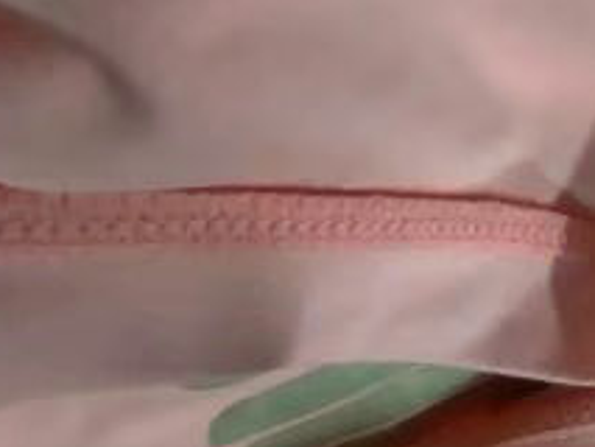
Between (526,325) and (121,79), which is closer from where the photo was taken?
(121,79)

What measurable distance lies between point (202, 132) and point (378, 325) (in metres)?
0.04

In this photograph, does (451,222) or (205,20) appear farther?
(451,222)

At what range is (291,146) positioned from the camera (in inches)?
3.99

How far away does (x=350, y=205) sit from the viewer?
0.11 meters

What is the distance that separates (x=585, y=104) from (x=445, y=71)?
0.02 m

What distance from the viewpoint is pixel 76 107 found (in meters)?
0.09

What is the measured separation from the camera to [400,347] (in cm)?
11.9

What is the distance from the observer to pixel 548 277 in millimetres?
122

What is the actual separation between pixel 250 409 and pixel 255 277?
0.096 feet

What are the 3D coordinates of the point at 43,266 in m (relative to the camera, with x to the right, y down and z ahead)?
(-0.026, 0.005, 0.098)

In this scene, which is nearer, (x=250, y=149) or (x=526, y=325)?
(x=250, y=149)

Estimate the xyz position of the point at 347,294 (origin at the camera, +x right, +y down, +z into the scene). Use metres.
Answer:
(0.006, 0.009, 0.111)

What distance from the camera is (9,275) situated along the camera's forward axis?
0.317ft

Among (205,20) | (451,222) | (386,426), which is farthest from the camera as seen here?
(386,426)

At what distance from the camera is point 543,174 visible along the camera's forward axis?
0.12m

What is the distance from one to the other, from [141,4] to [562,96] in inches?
2.05

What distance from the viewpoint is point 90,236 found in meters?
0.10

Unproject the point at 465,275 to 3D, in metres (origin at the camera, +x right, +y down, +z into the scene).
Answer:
(0.022, 0.007, 0.117)

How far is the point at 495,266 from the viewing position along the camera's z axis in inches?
4.66

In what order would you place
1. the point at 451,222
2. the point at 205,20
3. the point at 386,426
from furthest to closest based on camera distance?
the point at 386,426, the point at 451,222, the point at 205,20

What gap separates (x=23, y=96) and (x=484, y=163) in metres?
0.05

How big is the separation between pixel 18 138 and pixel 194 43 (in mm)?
19
